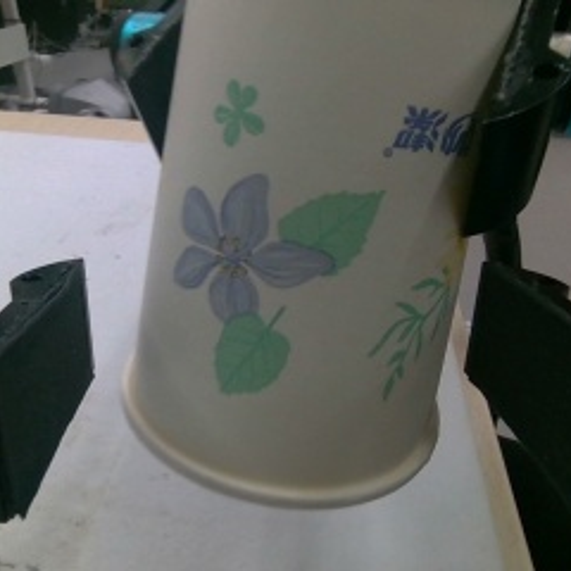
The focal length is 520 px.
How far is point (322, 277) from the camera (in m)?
0.085
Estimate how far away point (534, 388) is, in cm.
8.5
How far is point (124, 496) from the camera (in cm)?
19.0
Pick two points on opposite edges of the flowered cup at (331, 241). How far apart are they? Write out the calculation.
Physical span ≈ 5.7 cm
Endpoints: (156, 213), (459, 262)
Span in the image = √((459 - 156)² + (262 - 213)²) = 307 px
